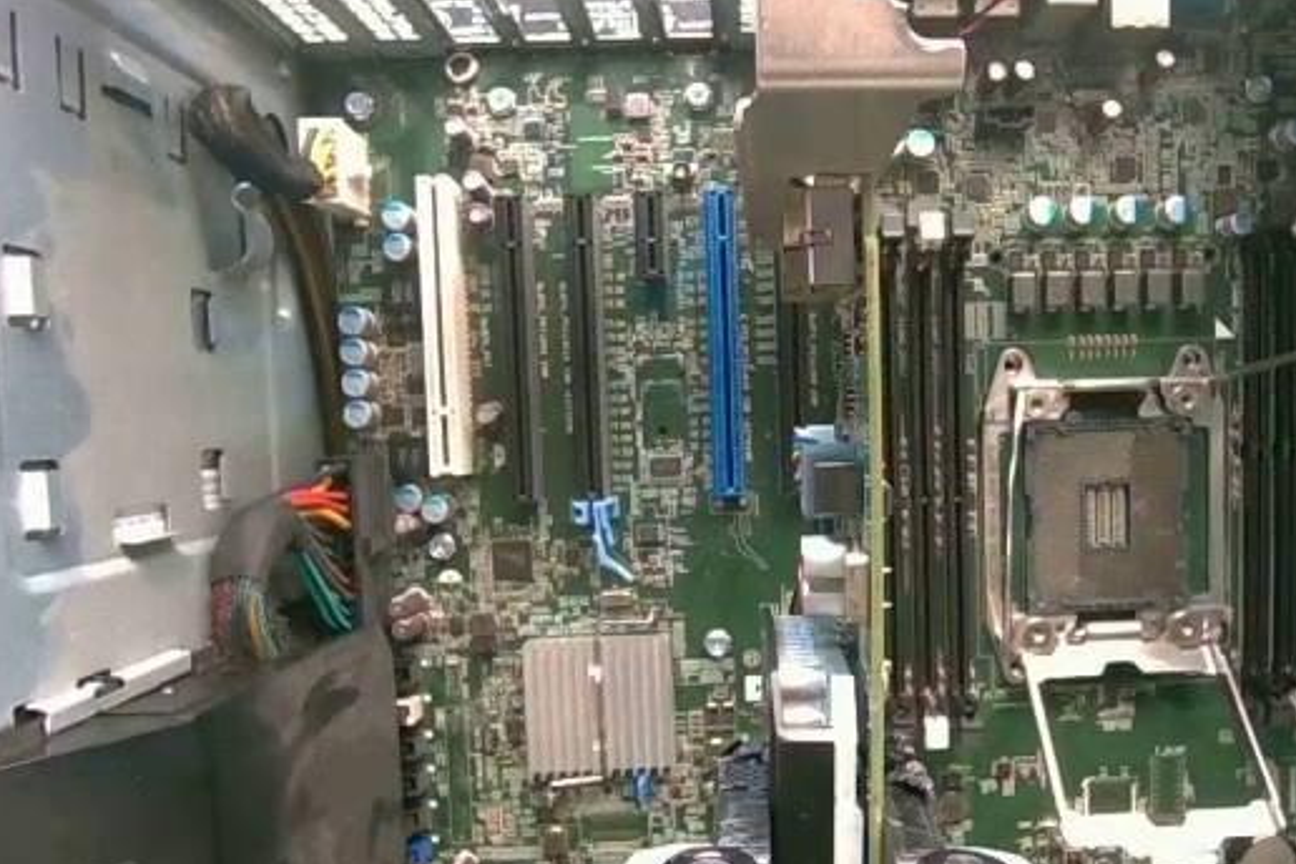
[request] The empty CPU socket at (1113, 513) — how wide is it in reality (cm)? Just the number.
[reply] 4.9
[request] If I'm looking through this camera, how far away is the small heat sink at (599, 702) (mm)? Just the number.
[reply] 301
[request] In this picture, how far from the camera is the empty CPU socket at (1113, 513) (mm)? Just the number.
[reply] 306
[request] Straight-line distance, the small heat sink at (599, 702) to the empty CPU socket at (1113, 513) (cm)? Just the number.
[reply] 16.9
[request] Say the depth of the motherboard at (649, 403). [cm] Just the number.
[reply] 30.0
